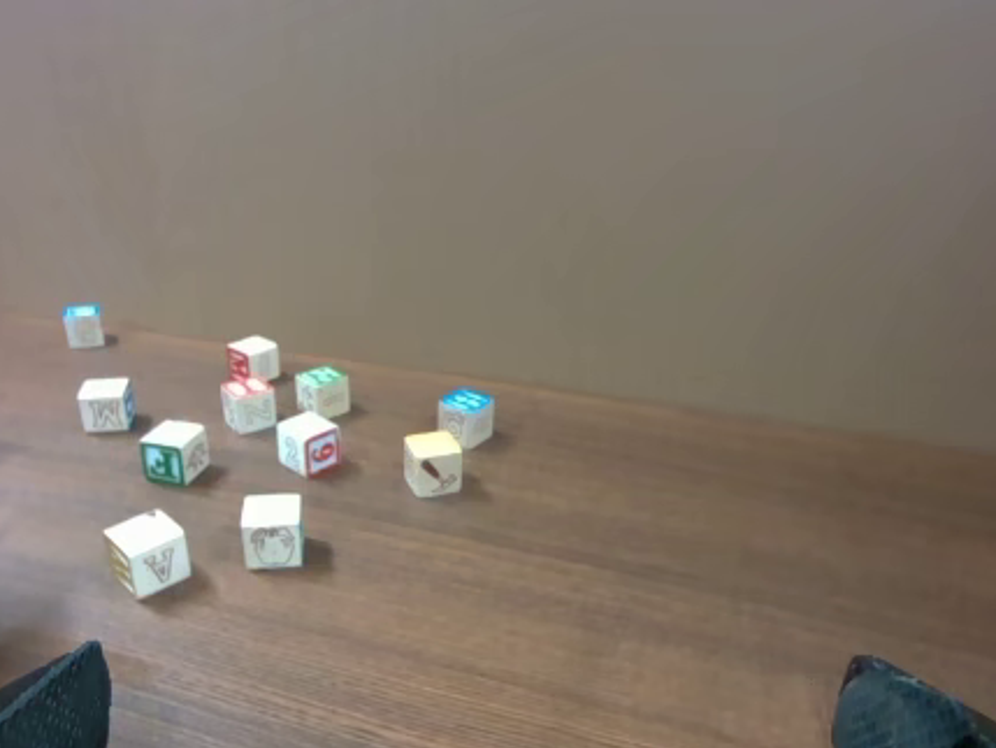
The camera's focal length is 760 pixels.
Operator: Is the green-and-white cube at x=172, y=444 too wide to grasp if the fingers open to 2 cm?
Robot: yes
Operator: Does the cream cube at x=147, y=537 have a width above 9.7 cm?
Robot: no
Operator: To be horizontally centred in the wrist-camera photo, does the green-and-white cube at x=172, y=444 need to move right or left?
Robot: right
